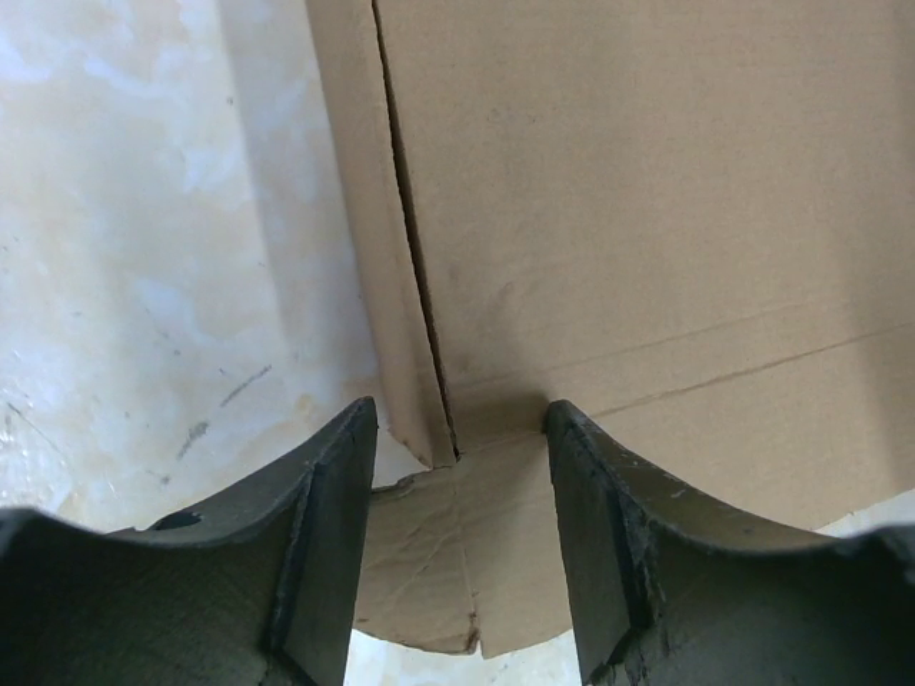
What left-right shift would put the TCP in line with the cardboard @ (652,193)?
right: 54 millimetres
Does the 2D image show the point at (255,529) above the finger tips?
no
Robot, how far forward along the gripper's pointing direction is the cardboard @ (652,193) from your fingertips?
about 59 millimetres
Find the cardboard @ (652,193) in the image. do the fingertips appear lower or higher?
lower
